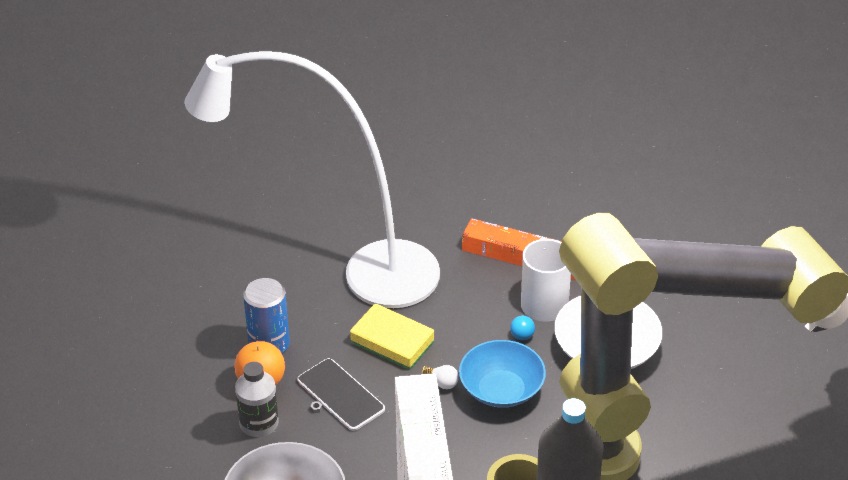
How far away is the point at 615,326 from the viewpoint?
243.3 cm

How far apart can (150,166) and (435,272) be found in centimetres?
58.9

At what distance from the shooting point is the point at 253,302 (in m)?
2.754

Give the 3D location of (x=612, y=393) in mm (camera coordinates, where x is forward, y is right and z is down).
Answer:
(2526, 269, 219)

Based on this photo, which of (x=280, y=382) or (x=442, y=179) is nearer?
(x=280, y=382)

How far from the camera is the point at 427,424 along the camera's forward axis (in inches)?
92.92

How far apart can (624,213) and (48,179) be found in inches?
40.26

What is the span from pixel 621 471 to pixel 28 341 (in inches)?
38.60

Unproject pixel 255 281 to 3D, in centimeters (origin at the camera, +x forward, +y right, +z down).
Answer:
(278.8, -26.6, 6.5)

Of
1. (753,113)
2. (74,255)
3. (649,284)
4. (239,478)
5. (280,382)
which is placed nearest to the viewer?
(649,284)

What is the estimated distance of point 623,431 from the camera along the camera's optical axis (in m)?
2.576

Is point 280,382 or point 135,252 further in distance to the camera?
point 135,252

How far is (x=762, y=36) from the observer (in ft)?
11.311

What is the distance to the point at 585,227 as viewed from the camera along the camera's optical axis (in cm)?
238.5

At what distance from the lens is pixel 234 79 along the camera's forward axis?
11.019 ft

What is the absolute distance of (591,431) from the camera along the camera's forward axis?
237.0cm

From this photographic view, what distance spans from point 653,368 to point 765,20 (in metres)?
0.976
